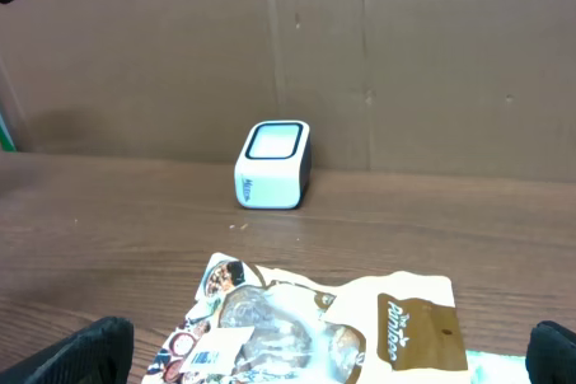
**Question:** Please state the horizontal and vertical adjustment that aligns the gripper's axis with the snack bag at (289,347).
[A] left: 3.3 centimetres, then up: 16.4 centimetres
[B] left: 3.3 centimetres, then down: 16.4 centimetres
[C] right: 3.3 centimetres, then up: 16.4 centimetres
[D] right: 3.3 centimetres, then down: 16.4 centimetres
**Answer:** B

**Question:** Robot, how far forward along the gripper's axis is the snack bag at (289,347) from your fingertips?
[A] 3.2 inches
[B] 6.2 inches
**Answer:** B

